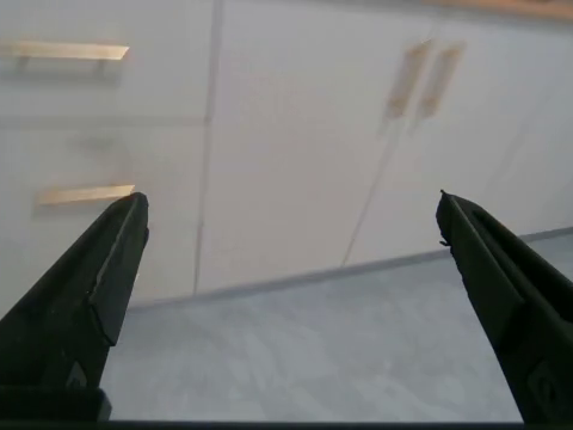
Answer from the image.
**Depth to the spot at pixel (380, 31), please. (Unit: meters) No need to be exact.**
Roughly 0.65m.

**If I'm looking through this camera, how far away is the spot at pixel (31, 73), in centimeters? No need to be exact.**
Roughly 49cm.

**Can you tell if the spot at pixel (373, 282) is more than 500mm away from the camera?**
Yes.

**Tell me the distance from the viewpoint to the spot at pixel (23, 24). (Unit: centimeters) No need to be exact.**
Roughly 46cm.

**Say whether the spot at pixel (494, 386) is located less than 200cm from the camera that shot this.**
Yes.

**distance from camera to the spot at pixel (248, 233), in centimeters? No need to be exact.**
Roughly 85cm.

